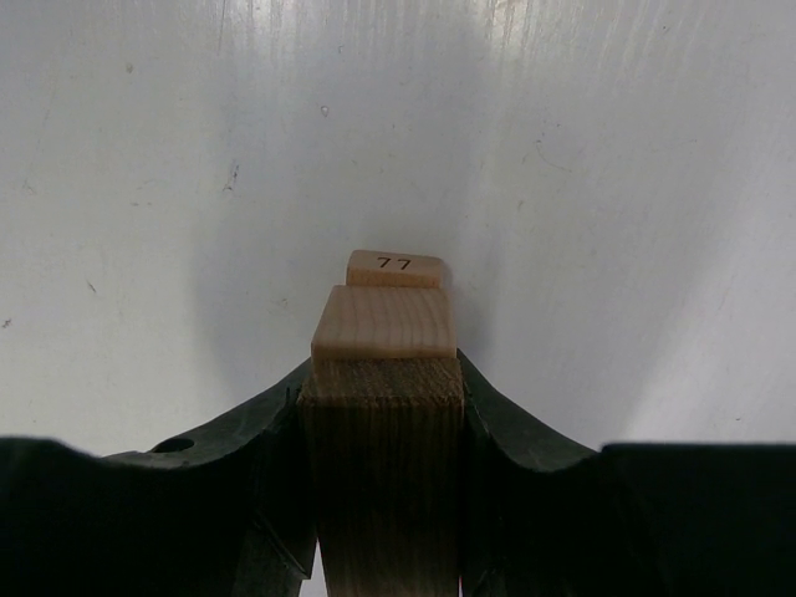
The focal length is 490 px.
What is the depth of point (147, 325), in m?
0.15
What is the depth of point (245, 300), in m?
0.14
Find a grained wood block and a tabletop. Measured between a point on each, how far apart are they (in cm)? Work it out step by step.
Grained wood block: at (383, 499), depth ~ 9.2 cm
Tabletop: at (151, 149), depth ~ 12.5 cm
Offset across the image ~ 9.8 cm
Depth offset = 12.5 - 9.2 = 3.3 cm
Total distance = sqrt(offset across the image**2 + depth offset**2) = sqrt(9.8**2 + 3.3**2) = 10.3 cm
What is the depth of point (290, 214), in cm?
13.1
